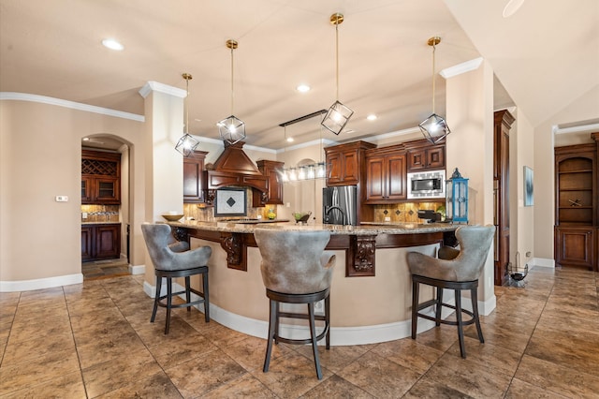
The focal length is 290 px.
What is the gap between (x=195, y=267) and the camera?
115 inches

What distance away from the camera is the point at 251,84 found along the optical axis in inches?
156

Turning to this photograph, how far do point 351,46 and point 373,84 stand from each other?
1.06m

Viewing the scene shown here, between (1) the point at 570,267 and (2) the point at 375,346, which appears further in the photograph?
(1) the point at 570,267

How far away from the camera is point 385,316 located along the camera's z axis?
2590mm

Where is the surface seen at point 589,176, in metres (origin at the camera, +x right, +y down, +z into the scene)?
(5.68, -0.45, 5.75)

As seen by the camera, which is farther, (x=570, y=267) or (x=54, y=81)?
(x=570, y=267)

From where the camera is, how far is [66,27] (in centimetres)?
268

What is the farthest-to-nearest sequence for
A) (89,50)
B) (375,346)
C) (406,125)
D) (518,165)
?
(406,125) > (518,165) > (89,50) > (375,346)

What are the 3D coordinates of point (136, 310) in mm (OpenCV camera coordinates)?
(-1877, 1274, 3369)

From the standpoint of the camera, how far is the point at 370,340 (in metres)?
2.51

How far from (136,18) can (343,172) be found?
4.73m

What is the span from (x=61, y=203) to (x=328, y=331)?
15.2ft

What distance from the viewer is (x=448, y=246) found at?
3.00m

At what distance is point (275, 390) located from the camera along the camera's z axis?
1894mm

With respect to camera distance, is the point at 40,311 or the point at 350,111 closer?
the point at 350,111

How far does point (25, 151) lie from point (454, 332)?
19.7 feet

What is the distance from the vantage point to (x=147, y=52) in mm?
3111

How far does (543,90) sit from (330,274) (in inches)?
186

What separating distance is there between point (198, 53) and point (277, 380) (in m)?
3.17

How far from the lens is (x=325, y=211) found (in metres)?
6.74

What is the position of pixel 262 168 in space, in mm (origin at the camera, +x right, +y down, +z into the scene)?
(-961, -815, 7625)

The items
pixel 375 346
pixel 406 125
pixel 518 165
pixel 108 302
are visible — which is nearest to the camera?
pixel 375 346
